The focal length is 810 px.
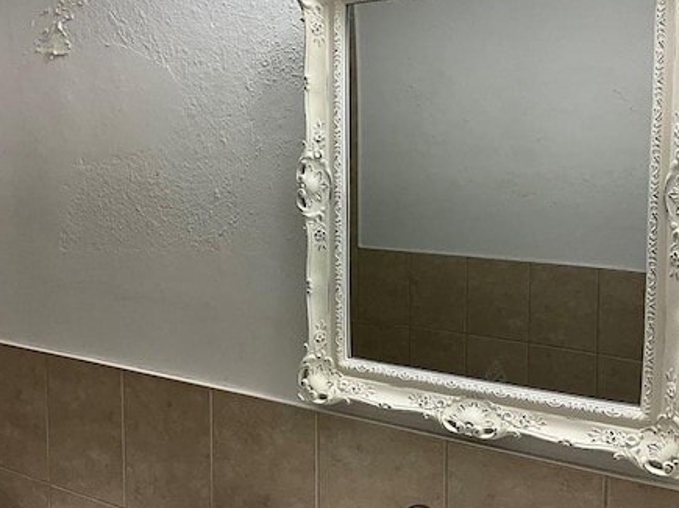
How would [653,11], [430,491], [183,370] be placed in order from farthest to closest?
[183,370], [430,491], [653,11]

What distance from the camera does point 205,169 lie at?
1490mm

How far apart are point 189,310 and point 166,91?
43cm

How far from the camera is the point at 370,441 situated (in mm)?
1346

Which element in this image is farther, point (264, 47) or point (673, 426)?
point (264, 47)

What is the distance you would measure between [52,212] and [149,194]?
0.99 feet

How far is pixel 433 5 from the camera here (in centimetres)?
119

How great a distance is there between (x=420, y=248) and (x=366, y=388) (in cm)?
24

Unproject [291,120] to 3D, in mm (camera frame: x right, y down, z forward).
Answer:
(-83, -228, 1371)

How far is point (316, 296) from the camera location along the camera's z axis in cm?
132

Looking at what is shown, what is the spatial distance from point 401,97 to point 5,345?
116 cm

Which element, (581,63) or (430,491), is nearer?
(581,63)

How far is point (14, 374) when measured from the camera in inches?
72.8

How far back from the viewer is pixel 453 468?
127 centimetres

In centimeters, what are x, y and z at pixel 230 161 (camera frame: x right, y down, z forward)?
(-20, -17, 146)

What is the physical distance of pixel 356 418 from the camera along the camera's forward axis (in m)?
1.36

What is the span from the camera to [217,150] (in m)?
1.47

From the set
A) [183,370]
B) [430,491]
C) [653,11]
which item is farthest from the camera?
[183,370]

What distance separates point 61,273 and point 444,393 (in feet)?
3.09

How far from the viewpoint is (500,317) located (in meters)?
1.20

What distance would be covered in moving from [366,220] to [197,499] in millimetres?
681

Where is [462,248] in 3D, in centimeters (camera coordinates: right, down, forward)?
(19, -1, 123)
